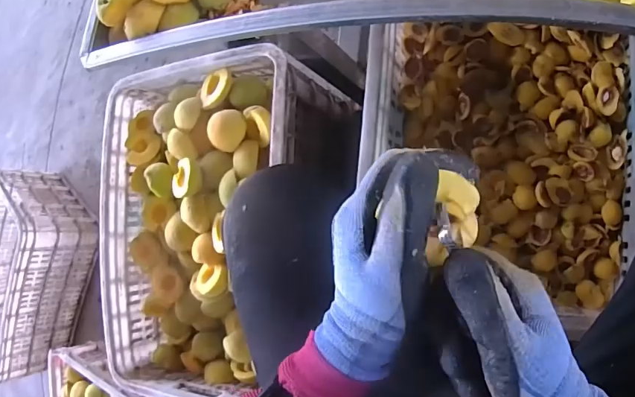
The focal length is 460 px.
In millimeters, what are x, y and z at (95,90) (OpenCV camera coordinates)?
(-656, -329, 1206)

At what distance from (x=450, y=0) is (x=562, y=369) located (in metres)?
0.286

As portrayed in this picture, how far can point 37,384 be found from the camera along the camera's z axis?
4.317ft

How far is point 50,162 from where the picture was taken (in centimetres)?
130.3

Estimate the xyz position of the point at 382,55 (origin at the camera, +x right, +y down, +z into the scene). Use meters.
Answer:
(0.077, -0.182, 0.554)

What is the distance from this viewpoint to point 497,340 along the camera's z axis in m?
0.214

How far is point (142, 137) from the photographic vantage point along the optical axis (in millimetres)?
747

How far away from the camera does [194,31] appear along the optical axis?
1.460 ft

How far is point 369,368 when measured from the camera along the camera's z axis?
0.844ft

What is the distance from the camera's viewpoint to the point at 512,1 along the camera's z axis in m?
0.313

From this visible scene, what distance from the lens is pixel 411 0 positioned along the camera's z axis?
0.350 metres

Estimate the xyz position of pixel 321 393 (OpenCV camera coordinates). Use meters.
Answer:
(0.000, 0.120, 0.265)

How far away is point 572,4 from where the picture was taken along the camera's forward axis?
293 millimetres
